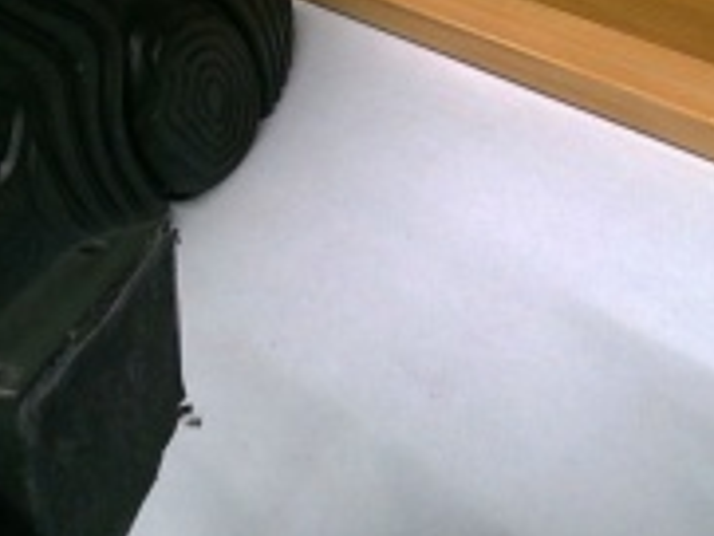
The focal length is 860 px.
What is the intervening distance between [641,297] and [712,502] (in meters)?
0.041

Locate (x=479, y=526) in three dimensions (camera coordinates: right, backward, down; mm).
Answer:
(19, -135, 40)

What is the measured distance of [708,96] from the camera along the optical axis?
0.597ft

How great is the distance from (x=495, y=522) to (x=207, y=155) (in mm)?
93

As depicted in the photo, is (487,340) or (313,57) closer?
(487,340)

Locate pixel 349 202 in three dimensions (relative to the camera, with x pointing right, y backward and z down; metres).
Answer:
(-0.001, -0.181, -0.014)

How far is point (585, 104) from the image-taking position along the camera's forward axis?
194 mm

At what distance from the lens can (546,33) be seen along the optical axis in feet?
0.657

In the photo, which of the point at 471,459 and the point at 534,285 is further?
the point at 534,285

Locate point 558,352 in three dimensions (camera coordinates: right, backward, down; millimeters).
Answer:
(36, -153, 15)

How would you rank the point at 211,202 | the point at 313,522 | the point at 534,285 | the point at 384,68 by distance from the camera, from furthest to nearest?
the point at 384,68, the point at 211,202, the point at 534,285, the point at 313,522

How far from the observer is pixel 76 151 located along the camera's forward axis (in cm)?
15.4

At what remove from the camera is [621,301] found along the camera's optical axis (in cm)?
15.9

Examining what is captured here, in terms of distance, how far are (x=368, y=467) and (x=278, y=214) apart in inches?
2.40

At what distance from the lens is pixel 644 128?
0.613 feet

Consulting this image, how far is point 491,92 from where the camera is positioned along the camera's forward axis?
201 mm

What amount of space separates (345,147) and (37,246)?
7.3 centimetres

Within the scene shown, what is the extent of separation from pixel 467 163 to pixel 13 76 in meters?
0.093

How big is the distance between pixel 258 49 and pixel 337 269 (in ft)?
0.179

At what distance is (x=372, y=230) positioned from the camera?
176 mm

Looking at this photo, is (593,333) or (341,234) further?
(341,234)

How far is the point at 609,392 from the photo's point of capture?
147 mm

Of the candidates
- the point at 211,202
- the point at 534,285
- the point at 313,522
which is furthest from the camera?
the point at 211,202
